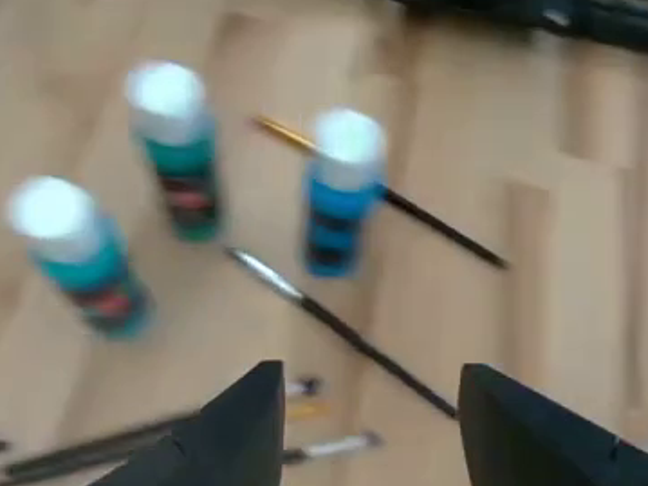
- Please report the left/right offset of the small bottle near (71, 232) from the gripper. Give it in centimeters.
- left 10.3 centimeters
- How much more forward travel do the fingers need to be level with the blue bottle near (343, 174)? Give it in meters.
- approximately 0.151 meters
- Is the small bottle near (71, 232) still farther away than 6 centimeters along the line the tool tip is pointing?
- yes
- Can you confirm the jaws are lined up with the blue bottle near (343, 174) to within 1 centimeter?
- no
